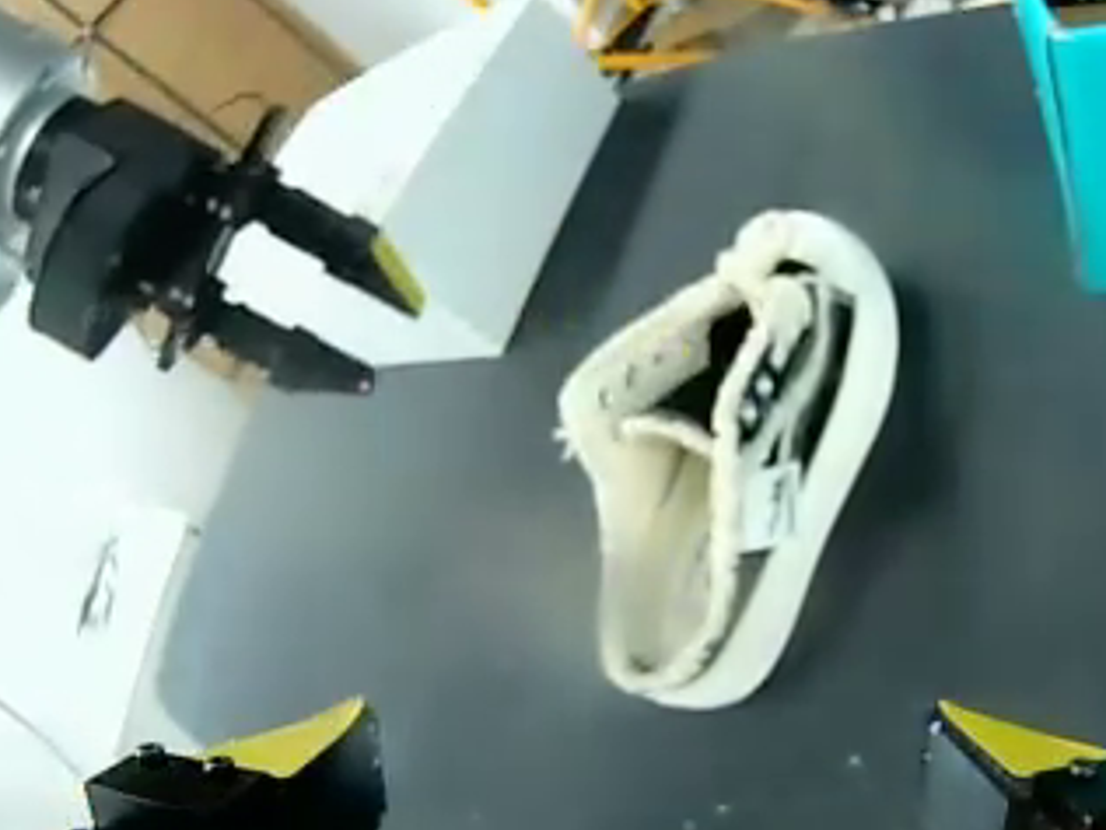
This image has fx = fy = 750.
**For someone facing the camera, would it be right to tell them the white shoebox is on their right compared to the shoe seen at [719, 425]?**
yes

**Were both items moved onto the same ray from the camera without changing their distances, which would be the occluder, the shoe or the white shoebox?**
the shoe

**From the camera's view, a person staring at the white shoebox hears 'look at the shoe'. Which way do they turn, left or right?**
right

